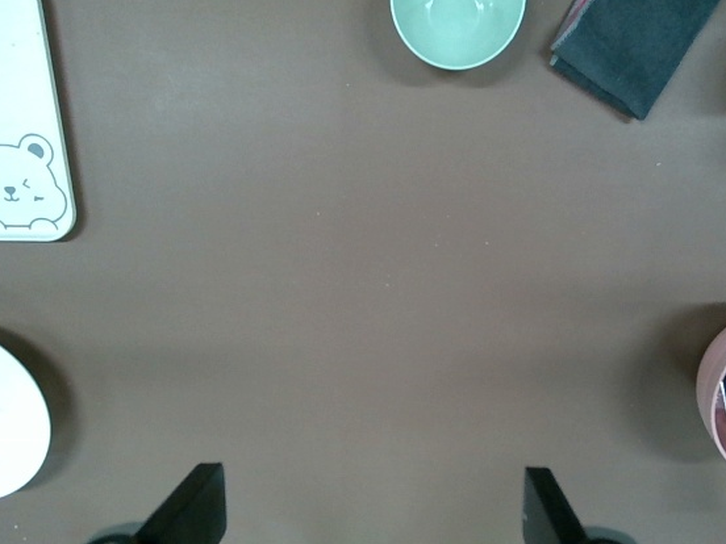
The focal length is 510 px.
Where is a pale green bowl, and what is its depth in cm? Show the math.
Pixel: (454, 21)
Edge pixels: (395, 22), (520, 22)
Apparent size = 520 - 395 = 125 px
True size: about 11.4 cm
Distance from the camera = focal length * true size / apparent size = 510 * 11.4 / 125 = 46.5 cm
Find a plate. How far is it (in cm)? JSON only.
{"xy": [19, 417], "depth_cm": 59.7}
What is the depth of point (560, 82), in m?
0.511
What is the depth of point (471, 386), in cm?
59.4
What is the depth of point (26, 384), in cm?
57.1
